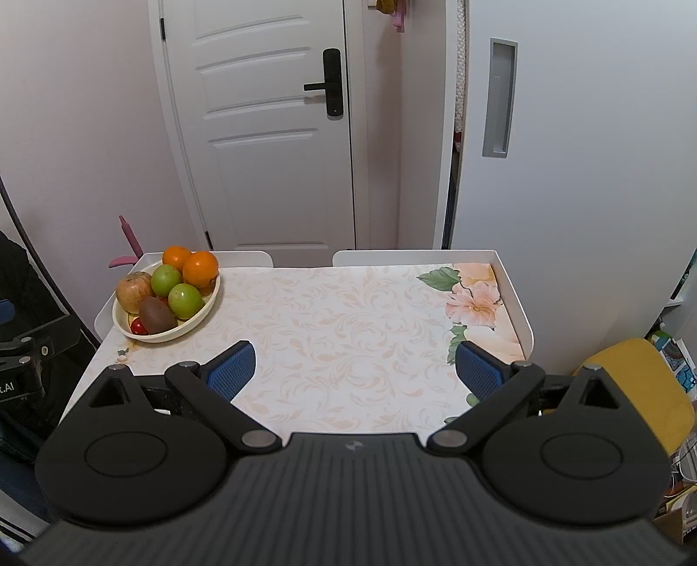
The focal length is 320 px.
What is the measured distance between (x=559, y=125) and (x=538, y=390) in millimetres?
546

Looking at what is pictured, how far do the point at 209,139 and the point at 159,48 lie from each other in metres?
0.51

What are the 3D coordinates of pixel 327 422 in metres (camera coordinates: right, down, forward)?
(-0.027, 0.173, 0.333)

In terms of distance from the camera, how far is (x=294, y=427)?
328 mm

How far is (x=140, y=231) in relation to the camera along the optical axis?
1.11 m

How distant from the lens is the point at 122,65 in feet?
2.69

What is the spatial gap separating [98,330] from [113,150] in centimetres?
84.1

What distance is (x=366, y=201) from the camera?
1.43m

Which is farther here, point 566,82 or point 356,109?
point 356,109

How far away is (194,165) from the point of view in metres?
1.34

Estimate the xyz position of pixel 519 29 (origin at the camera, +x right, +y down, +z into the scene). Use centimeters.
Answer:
(25.6, -36.3, 34.4)

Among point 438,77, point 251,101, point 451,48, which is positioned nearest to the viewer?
point 451,48

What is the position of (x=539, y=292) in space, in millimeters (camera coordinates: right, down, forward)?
(441, 58, 670)

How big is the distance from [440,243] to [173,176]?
4.223 ft

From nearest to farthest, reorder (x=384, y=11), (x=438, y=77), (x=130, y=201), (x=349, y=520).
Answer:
(x=349, y=520)
(x=438, y=77)
(x=384, y=11)
(x=130, y=201)

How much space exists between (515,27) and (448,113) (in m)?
0.19

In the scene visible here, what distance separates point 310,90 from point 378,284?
97.1 centimetres

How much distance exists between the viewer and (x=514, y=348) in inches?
15.44

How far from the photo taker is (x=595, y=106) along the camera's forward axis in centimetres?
39.9

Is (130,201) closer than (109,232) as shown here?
No

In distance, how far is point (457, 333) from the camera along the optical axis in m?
0.43

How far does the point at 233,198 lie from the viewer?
1447 millimetres

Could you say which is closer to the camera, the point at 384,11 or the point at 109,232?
the point at 384,11
